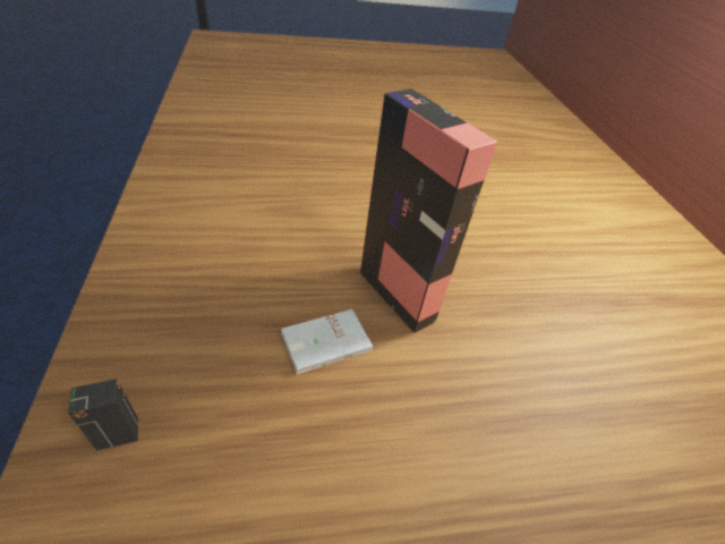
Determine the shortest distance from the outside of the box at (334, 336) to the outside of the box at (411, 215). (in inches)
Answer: 1.5
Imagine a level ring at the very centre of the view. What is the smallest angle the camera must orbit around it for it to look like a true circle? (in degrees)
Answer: 46
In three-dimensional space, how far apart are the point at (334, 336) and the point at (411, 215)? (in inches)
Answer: 5.1
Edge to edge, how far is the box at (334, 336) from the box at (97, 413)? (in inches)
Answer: 4.9
